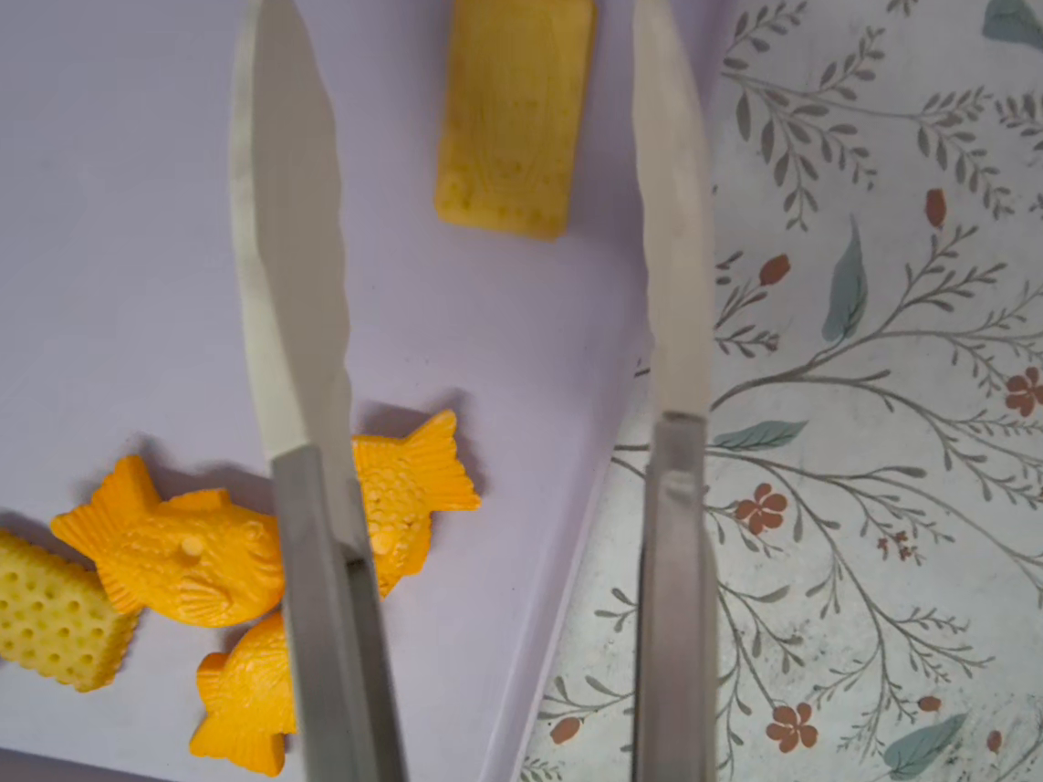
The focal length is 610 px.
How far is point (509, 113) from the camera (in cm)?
15.9
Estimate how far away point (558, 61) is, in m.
0.158
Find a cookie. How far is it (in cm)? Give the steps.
Pixel: (516, 99)
Endpoints: (445, 96), (583, 113)
Apparent size = √((583 − 445)² + (113 − 96)²) = 139 px
Real size ≈ 3.6 cm
Distance = focal length × real size ÷ apparent size = 610 × 3.6 ÷ 139 = 15.8 cm
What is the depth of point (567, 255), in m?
0.178
